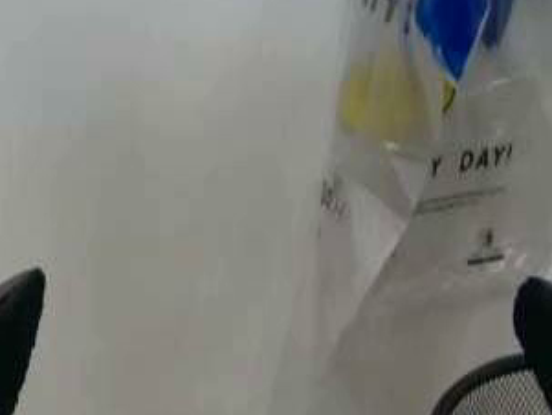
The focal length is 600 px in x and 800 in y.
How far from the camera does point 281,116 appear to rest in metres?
0.53

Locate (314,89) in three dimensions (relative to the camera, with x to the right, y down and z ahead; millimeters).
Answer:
(33, -75, 531)

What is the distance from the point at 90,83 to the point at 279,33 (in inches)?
6.36

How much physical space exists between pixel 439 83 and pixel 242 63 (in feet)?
0.57

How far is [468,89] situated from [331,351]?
21.9cm

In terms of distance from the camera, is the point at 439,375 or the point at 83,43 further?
the point at 439,375

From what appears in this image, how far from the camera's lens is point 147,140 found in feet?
1.68

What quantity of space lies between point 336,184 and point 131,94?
191mm

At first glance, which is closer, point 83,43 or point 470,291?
point 83,43

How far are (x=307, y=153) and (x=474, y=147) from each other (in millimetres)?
155

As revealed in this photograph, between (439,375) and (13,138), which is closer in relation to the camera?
(13,138)

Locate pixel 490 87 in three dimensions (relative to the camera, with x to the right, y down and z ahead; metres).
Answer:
(0.191, -0.079, 0.558)

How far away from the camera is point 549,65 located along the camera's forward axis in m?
0.56

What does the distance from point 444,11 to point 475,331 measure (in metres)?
0.23

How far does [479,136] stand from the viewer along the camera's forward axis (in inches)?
22.24

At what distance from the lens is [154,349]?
0.55 meters

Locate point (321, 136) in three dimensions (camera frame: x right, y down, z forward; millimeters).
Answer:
(40, -45, 539)

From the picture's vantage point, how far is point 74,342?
534 mm

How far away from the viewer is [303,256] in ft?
1.83

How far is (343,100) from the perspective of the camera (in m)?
0.54

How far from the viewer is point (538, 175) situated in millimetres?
583
